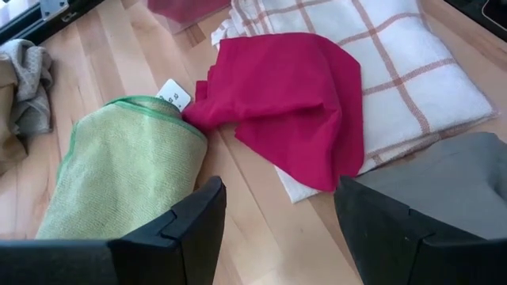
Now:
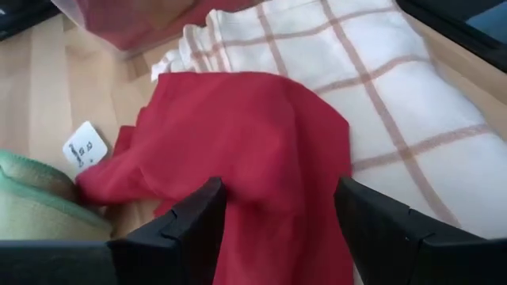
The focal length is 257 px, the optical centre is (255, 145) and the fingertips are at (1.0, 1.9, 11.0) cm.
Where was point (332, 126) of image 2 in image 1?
[350, 66]
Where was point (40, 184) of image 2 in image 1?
[171, 114]
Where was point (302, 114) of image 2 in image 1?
[331, 59]
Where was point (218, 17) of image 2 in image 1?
out of view
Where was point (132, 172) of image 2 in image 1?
[224, 105]
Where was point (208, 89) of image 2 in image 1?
[260, 48]
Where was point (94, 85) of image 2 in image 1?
[164, 52]
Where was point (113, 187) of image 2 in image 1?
[215, 115]
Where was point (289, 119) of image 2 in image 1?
[325, 64]
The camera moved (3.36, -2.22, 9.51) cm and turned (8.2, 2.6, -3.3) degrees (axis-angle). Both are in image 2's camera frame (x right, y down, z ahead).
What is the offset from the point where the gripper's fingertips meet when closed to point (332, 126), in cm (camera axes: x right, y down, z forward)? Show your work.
Same point in image 1: (350, 66)
Lens distortion: small
With the camera's turn undone = (350, 66) rotated by (-8.2, -2.6, 3.3) degrees = (337, 111)
Shift in y = 111 − 126 = -15 px
Pixels from centre = 111 − 145 = -34 px
Depth = (focal length × move down − pixels from centre × move ahead) ÷ shift = (257 × (-2.22) − (-34) × 9.51) ÷ (-15) = (-570.54 − (-323.34)) ÷ (-15) = -247.2 ÷ (-15) = 16.5 cm
Right of the camera = (x − centre x) × depth ÷ focal length = (332 − 255) × 16.5 ÷ 257 = 4.9 cm
Down from the camera = (y − centre y) × depth ÷ focal length = (126 − 145) × 16.5 ÷ 257 = -1.2 cm
From the fingertips = (right, down, depth) − fingertips = (4.9, -1.2, 16.5) − (1.0, 1.9, 11.0) = (3.9, -3.1, 5.5) cm
Is that point where the fingertips would close? no
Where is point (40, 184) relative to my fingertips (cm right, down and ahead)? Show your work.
Same point in image 1: (171, 114)
Lens distortion: small
With the camera's turn undone = (171, 114) rotated by (-8.2, -2.6, 3.3) degrees = (160, 146)
Shift in x = 160 − 40 = 120 px
Pixels from centre = 160 − 255 = -95 px
Depth = (focal length × move right − pixels from centre × move ahead) ÷ shift = (257 × 3.36 − (-95) × 9.51) ÷ 120 = (863.52 − (-903.45)) ÷ 120 = 1766.97 ÷ 120 = 14.7 cm
Right of the camera ≈ -12.5 cm
Down from the camera ≈ 2.3 cm
From the fingertips = (right, down, depth) − fingertips = (-12.5, 2.3, 14.7) − (1.0, 1.9, 11.0) = (-13.5, 0.4, 3.7) cm
Is that point where the fingertips would close? no
